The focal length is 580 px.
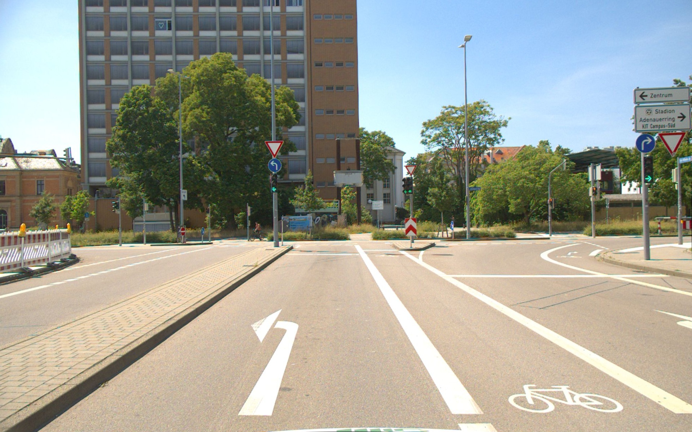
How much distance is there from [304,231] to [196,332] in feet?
178

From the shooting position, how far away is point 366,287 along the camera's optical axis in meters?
12.5

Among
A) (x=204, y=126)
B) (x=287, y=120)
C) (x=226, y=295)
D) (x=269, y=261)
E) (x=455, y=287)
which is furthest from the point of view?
(x=287, y=120)

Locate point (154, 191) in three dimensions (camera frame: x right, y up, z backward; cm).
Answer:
(-2154, 221, -6356)

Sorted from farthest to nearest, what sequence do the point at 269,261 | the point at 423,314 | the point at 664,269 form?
the point at 269,261
the point at 664,269
the point at 423,314

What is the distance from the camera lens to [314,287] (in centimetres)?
1246

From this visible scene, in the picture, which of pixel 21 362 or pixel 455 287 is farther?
pixel 455 287

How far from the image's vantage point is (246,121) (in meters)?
63.9

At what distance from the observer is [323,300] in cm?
1069

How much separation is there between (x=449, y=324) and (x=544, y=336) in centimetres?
139

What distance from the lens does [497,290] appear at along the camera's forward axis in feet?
40.1

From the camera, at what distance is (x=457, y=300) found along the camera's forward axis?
35.4 ft

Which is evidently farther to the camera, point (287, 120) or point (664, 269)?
point (287, 120)

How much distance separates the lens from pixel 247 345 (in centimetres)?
686

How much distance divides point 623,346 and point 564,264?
12.5 metres

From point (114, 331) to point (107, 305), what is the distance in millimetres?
3208

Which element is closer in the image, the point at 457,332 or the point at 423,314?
the point at 457,332

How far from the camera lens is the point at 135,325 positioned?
7.34 meters

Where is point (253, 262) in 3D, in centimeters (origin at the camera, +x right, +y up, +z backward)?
(-301, -145, -1778)

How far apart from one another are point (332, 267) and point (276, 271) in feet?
6.93

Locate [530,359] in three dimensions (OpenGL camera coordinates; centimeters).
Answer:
(194, -152, -631)

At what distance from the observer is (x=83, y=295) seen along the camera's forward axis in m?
11.8

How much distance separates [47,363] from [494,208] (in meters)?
55.1
